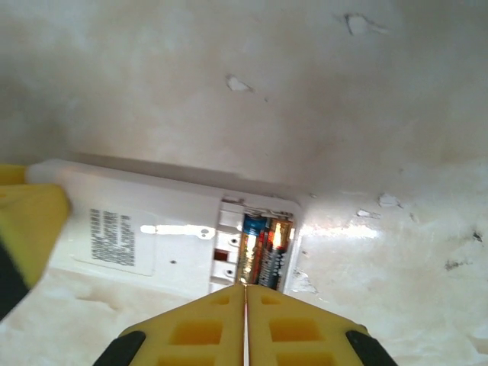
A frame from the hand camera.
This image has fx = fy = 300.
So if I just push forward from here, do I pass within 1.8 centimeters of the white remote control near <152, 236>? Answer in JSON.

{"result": false}

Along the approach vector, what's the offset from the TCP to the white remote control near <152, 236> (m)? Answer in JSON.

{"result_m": 0.04}

